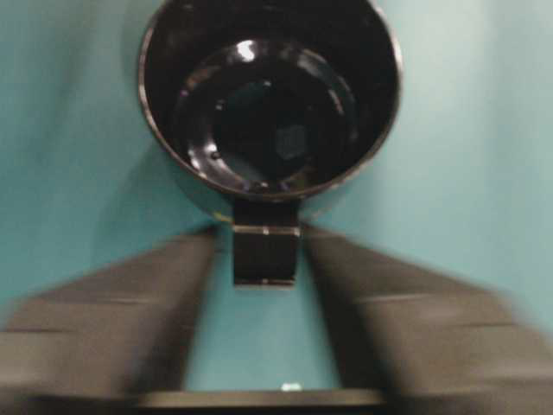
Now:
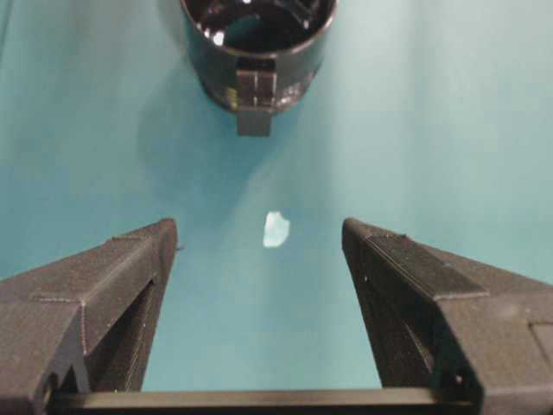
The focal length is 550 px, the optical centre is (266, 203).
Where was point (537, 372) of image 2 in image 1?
on the gripper
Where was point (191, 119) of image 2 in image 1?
[168, 230]
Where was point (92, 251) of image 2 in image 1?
on the gripper
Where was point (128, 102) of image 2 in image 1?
[76, 204]
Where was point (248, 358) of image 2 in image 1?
out of view
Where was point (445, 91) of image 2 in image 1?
[540, 178]
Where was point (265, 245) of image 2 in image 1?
out of view
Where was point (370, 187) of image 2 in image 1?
hidden
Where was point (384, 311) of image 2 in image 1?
on the gripper
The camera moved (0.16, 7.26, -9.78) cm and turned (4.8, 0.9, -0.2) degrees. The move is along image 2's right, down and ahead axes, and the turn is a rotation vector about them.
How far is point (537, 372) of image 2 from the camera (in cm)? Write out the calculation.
Same point in image 1: it moves with the camera, so can't triangulate
Estimated depth ≈ 7.9 cm
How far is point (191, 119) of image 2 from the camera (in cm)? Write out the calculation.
Same point in image 1: (168, 230)
Lens distortion: small
Corrected for the turn = (168, 230) rotated by (-4.8, -0.9, 0.2) degrees = (158, 276)
Parallax in y = 276 - 119 = 157 px
Pixels from centre = 276 - 203 = 73 px
Depth = (focal length · move down - pixels from centre · move ahead) / parallax = (550 · 7.26 - 73 · (-9.78)) / 157 = (3993 - (-713.94)) / 157 = 4706.94 / 157 = 30.0 cm
